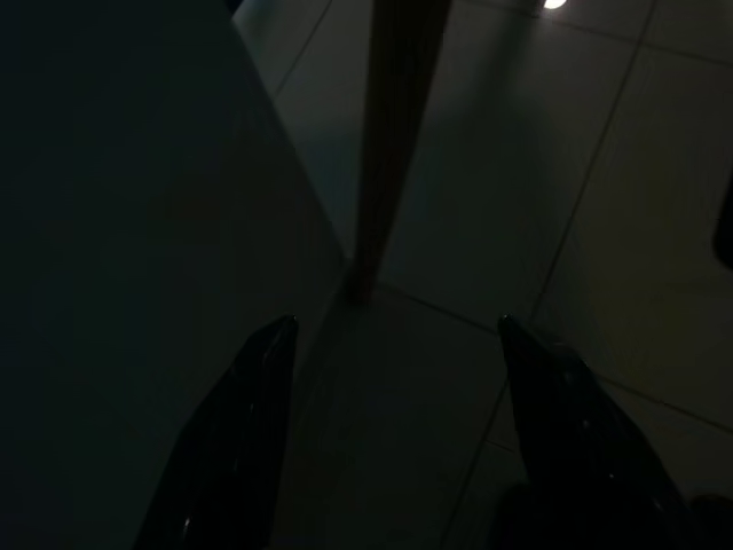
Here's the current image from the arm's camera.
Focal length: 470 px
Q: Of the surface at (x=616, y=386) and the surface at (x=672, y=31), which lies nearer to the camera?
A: the surface at (x=616, y=386)
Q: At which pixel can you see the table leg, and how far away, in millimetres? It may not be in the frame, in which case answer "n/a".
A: (x=396, y=139), 379 millimetres
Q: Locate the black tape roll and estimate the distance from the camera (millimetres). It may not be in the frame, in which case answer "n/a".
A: n/a
